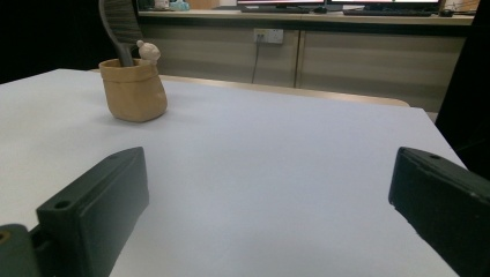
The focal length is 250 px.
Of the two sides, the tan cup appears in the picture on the left.
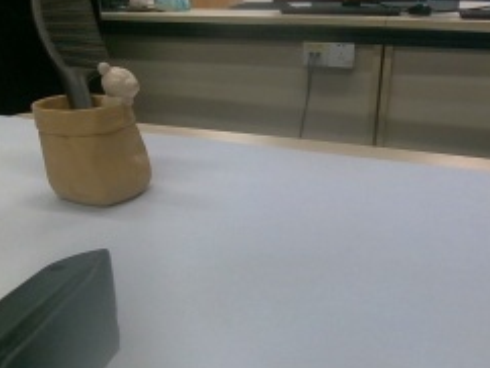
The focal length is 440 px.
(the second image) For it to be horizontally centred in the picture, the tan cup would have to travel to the right.
